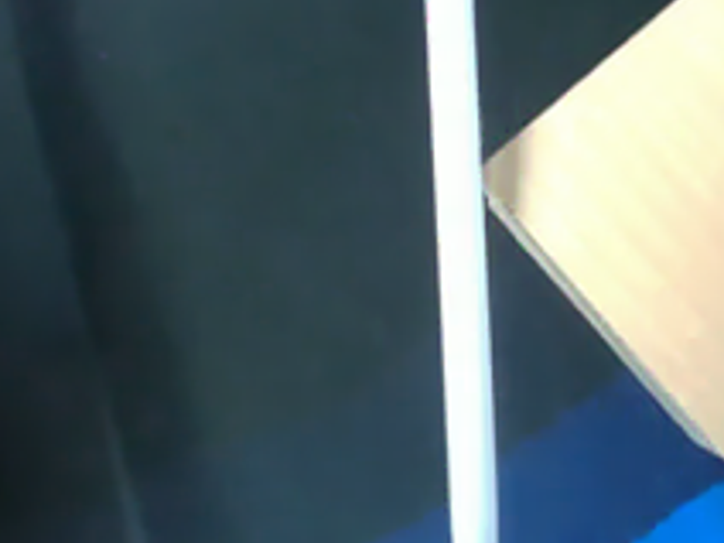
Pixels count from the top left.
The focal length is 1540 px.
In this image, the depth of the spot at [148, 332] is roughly 302 millimeters.
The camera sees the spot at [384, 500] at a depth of 295 millimeters.
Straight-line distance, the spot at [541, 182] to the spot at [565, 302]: 59 millimeters.
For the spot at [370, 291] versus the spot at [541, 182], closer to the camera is the spot at [541, 182].
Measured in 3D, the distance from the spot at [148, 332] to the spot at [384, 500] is 55 millimeters.
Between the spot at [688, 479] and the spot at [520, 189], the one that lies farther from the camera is the spot at [688, 479].
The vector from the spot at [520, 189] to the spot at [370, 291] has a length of 65 millimeters.
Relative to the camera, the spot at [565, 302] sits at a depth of 294 millimeters.
